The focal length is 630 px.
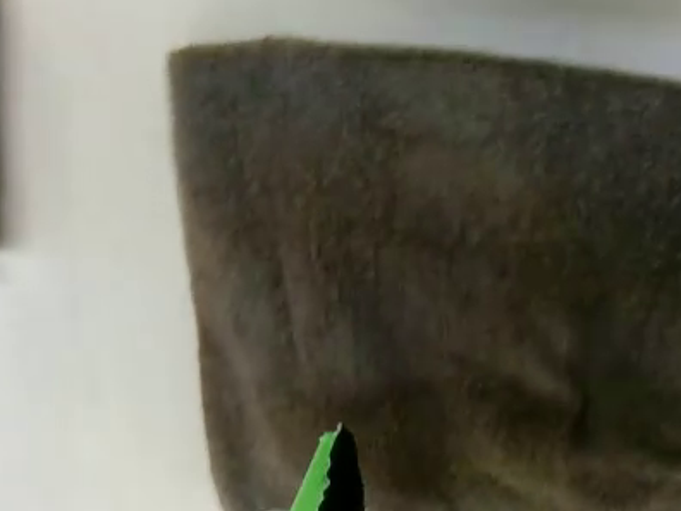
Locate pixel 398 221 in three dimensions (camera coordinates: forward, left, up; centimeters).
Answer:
(15.1, -1.4, 0.8)

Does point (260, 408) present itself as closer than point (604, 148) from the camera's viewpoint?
No

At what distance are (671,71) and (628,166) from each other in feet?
0.082

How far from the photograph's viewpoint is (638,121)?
0.406 feet

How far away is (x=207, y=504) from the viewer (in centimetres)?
21.2

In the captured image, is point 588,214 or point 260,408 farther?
point 260,408

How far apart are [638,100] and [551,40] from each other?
25mm

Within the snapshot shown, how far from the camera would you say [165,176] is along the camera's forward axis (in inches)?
7.06

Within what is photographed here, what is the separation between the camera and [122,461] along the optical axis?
0.727ft

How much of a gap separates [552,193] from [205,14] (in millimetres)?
104

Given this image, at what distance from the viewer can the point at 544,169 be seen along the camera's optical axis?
0.443 feet

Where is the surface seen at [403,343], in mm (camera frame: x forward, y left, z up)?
(157, -16, -22)

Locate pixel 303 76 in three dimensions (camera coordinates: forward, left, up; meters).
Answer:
(0.149, 0.010, 0.044)

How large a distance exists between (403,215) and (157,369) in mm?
103

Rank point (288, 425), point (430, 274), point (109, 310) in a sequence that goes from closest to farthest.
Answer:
1. point (430, 274)
2. point (288, 425)
3. point (109, 310)

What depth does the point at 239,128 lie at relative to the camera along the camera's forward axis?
0.159 metres

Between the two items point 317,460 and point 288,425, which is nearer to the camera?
point 317,460

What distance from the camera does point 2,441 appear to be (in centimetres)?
25.2

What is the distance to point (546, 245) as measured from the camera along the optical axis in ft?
0.460

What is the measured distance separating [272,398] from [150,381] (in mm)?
52

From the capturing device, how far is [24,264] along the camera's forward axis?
21.3 centimetres

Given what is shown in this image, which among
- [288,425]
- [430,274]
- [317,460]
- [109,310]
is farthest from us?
[109,310]

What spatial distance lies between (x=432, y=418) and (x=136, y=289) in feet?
0.333
